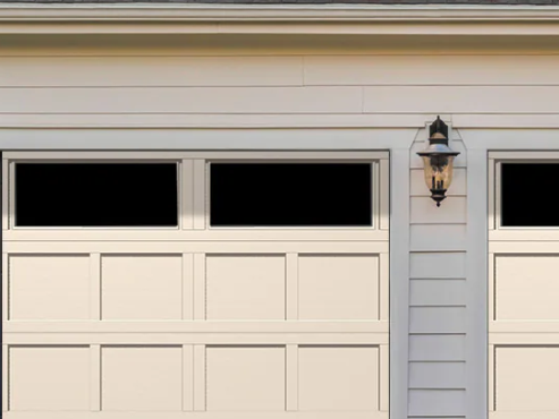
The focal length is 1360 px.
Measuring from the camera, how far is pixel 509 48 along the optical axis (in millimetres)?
9189

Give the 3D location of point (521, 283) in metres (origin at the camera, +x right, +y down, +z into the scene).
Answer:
(1.65, 0.51, 9.25)

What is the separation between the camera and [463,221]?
364 inches

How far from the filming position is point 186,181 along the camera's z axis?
9548 mm

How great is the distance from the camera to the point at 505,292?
30.4 feet

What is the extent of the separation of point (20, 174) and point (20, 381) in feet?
4.68

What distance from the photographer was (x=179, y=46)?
9.48m

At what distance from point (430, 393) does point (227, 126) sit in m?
2.30

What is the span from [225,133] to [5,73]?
5.16 ft

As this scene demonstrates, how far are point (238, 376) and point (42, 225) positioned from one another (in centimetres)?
173

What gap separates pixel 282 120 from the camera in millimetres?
9401

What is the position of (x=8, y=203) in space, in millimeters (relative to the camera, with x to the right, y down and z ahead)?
(-1862, -47, 9744)

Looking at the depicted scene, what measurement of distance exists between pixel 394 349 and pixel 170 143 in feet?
6.86

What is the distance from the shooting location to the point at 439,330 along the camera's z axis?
9.26 m

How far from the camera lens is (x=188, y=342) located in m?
9.49

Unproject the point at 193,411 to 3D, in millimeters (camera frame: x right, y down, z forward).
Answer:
(-579, 1381, 9476)

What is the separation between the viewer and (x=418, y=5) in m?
9.00

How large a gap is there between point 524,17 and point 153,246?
9.79 feet
